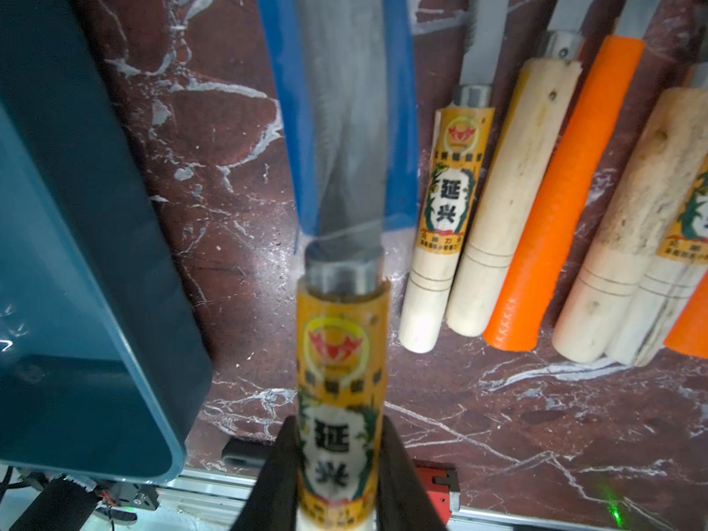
So how far away from us is pixel x=178, y=206 in this picture? Use cm.
18.2 centimeters.
So how far away from us is pixel x=42, y=303 in this picture? Use cm.
23.3 centimeters.
So how far away from us is pixel x=459, y=306 in this picture? Use cm.
17.1 centimeters.
